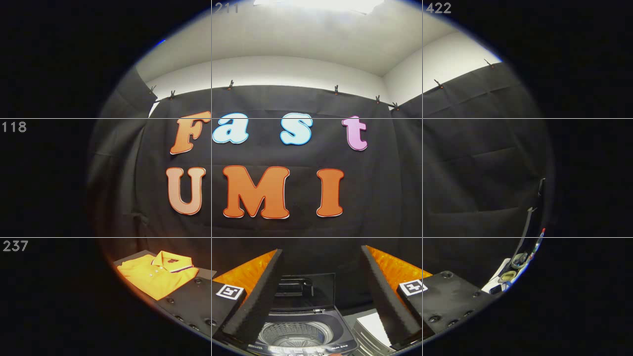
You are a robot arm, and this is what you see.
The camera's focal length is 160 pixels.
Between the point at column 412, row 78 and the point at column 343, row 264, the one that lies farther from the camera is the point at column 412, row 78.
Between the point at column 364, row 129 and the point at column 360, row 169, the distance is 33.0 centimetres.
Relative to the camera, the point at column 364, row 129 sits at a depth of 103.6 centimetres.
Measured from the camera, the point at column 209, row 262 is 66.9 centimetres away.
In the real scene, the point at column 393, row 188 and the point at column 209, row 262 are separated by 135.4 centimetres, point to point.
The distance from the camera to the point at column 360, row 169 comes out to 98.9 centimetres.
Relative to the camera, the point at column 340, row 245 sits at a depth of 91.4 centimetres.
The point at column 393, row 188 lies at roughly 104.1 centimetres from the camera.
